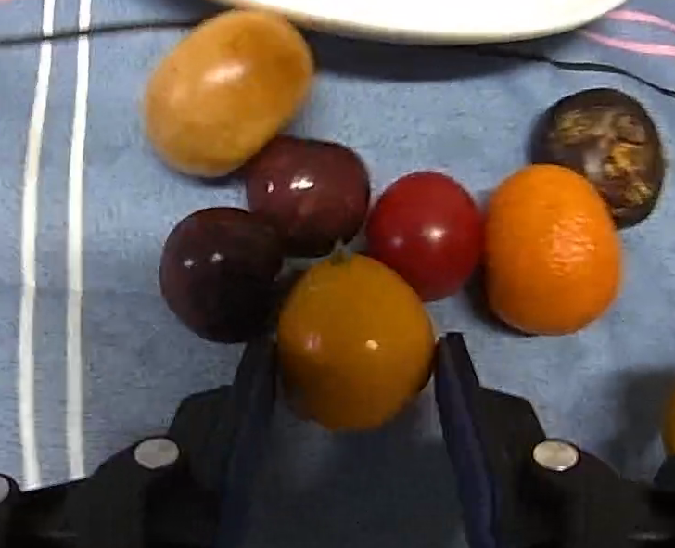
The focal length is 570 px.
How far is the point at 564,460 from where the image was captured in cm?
7.9

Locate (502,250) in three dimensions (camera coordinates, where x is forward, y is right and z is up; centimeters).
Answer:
(13.1, 3.9, 0.5)

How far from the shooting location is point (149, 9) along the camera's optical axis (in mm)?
155

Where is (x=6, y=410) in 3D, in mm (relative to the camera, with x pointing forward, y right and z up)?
(126, -84, -37)

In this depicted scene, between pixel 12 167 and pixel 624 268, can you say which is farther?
pixel 624 268

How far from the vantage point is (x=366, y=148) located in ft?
0.53

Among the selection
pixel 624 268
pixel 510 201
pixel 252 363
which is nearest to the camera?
pixel 252 363

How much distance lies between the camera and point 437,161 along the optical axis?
0.17m

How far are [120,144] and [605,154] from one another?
0.14m

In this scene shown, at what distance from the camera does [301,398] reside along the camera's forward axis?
0.12 m

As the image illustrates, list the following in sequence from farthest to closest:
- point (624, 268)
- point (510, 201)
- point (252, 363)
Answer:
point (624, 268) → point (510, 201) → point (252, 363)

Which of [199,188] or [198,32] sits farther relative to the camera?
[199,188]

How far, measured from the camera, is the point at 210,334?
0.13m

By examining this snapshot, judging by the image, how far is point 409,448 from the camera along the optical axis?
0.14 m

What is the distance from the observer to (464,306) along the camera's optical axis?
0.16 m

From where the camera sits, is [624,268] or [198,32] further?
[624,268]

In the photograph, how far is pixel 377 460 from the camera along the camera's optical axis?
14.1 centimetres

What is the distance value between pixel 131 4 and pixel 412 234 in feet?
0.37

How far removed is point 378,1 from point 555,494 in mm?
153

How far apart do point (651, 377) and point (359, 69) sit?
0.14 metres

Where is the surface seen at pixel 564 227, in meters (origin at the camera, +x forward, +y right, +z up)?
(0.125, 0.053, 0.010)

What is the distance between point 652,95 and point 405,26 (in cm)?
11.5

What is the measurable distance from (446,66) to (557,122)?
0.04 metres
